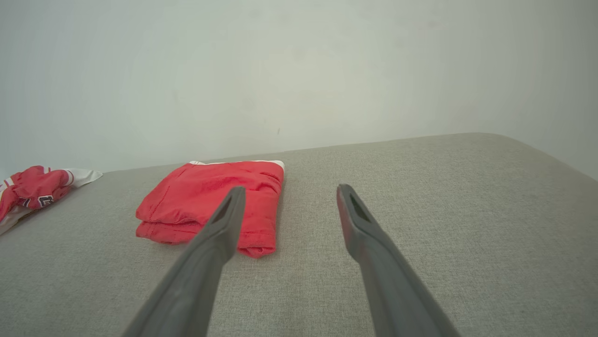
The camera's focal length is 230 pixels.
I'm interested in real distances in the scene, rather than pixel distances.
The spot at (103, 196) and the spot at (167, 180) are 214 mm apart.
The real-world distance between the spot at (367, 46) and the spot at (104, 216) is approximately 615 mm.
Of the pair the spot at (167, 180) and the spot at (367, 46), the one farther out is the spot at (367, 46).
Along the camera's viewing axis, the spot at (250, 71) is 573 mm out.
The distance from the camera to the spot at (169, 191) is 288 mm.
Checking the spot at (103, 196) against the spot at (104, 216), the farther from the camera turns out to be the spot at (103, 196).
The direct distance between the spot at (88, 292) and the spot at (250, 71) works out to 534 mm.
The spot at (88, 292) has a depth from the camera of 237 mm.
